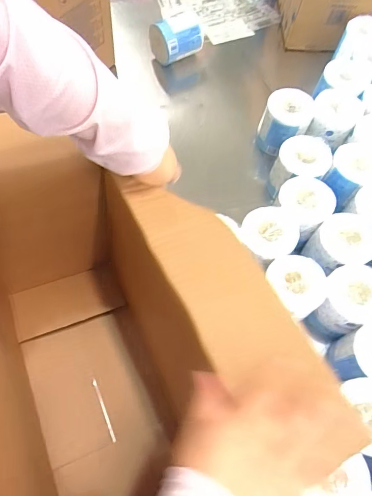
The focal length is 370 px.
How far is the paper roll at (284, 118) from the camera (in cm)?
81.0
